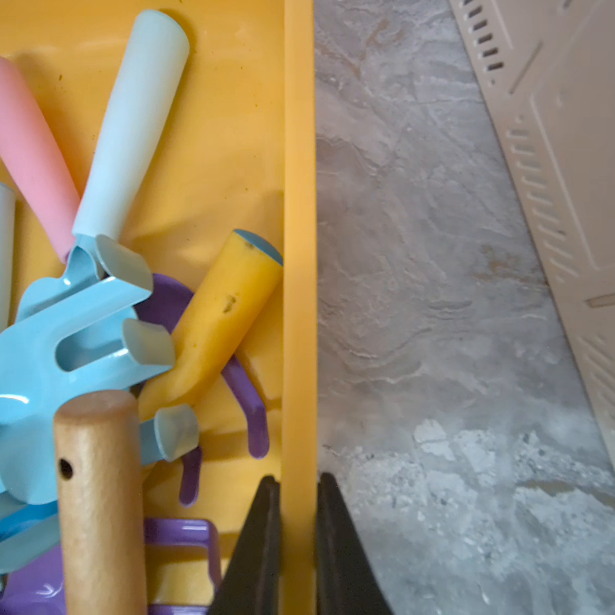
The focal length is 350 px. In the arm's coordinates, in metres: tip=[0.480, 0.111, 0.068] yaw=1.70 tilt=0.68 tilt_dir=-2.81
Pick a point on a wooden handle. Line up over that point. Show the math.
Wooden handle: pixel (96, 420)
Spot straight below the gripper: (302, 495)
Error right in the image: about -0.048 m
Error up in the image: about 0.019 m
Image right, in the arm's axes = (cos(yaw), sin(yaw)) = (cos(1.70), sin(1.70)) = (-0.129, 0.992)
Image up, in the arm's axes = (-sin(yaw), cos(yaw)) = (-0.992, -0.129)
Move = error right * image right + error up * image up = -0.048 * (-0.129, 0.992) + 0.019 * (-0.992, -0.129) = (-0.013, -0.050) m
Goal = tip + move = (0.480, 0.111) + (-0.013, -0.050) = (0.467, 0.061) m
Distance to move = sqrt((-0.013)^2 + (-0.050)^2) = 0.052 m
Lined up to begin with (within 0.02 m)? 0.052 >= 0.02, so no
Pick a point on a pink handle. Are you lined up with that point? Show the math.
Pink handle: pixel (5, 104)
Spot straight below the gripper: (302, 495)
Error right in the image: about -0.124 m
Error up in the image: about 0.129 m
Image right, in the arm's axes = (cos(yaw), sin(yaw)) = (cos(1.70), sin(1.70)) = (-0.129, 0.992)
Image up, in the arm's axes = (-sin(yaw), cos(yaw)) = (-0.992, -0.129)
Move = error right * image right + error up * image up = -0.124 * (-0.129, 0.992) + 0.129 * (-0.992, -0.129) = (-0.112, -0.140) m
Goal = tip + move = (0.480, 0.111) + (-0.112, -0.140) = (0.368, -0.029) m
Distance to move = sqrt((-0.112)^2 + (-0.140)^2) = 0.179 m
Lined up (within 0.02 m)? 0.179 >= 0.02, so no
